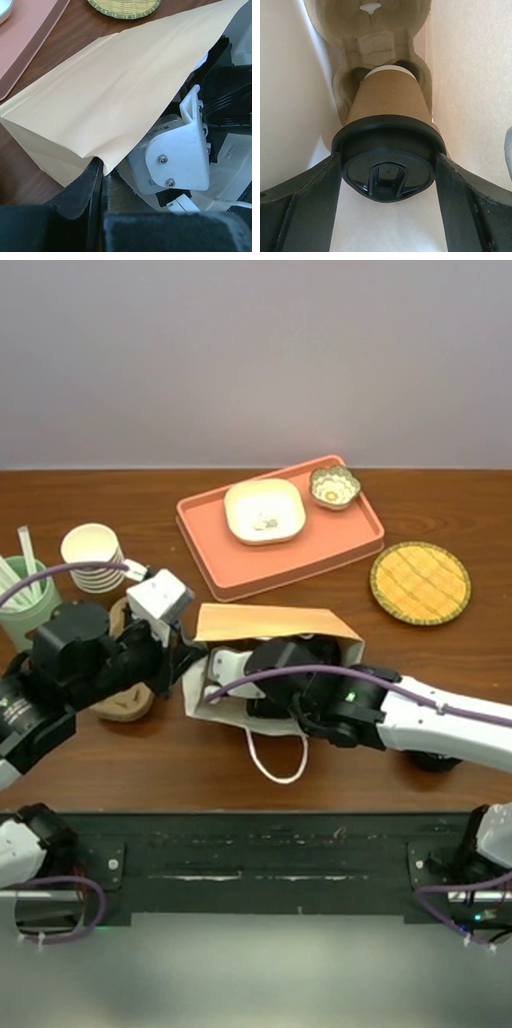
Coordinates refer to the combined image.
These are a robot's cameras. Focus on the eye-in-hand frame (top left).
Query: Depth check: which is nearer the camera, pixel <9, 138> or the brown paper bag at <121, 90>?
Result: brown paper bag at <121, 90>
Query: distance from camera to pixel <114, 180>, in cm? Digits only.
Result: 10.2
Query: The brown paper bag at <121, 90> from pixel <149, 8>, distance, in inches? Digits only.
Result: 16.8
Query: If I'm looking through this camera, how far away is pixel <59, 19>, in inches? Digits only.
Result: 19.3
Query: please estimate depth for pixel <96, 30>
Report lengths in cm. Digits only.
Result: 49.4
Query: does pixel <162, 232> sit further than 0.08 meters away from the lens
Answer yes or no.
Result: No
